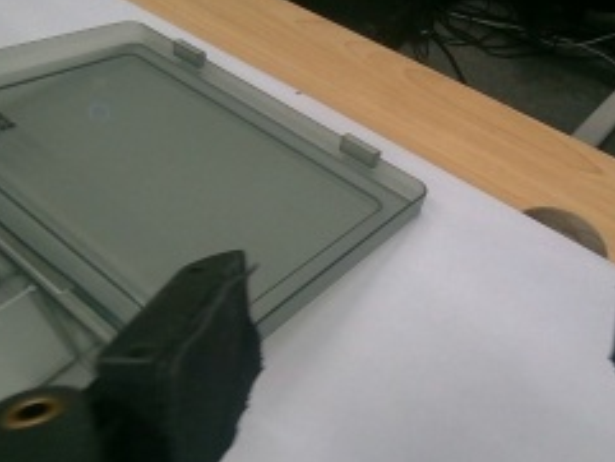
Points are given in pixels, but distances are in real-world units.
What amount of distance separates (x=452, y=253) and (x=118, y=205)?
14.3 cm

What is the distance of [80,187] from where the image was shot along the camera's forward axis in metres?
0.254

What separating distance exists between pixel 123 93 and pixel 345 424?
0.208 m

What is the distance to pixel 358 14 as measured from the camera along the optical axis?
149.8cm

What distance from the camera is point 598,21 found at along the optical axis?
1.689 m

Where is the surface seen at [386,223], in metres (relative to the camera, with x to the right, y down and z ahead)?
(0.033, -0.003, 0.229)

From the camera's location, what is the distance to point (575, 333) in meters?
0.205

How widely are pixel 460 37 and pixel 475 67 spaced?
15.2cm

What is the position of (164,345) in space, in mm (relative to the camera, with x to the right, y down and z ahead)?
(-17, 14, 70)

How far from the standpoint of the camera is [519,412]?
7.27 inches

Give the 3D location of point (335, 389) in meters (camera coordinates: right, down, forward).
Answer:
(0.010, 0.055, 0.192)

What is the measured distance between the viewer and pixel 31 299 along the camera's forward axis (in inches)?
6.70

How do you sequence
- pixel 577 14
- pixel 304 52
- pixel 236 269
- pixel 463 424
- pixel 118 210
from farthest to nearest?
1. pixel 577 14
2. pixel 304 52
3. pixel 118 210
4. pixel 463 424
5. pixel 236 269

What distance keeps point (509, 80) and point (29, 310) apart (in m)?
1.572

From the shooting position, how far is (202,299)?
0.083m

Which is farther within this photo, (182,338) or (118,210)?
(118,210)

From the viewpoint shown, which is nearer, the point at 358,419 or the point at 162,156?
the point at 358,419

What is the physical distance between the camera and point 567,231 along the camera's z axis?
268 millimetres

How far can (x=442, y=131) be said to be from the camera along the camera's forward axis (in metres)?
0.320

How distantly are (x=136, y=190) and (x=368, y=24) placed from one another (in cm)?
139.2

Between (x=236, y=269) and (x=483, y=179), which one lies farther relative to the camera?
(x=483, y=179)

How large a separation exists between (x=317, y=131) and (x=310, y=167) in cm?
2.6

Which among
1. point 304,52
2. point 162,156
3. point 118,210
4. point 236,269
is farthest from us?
point 304,52
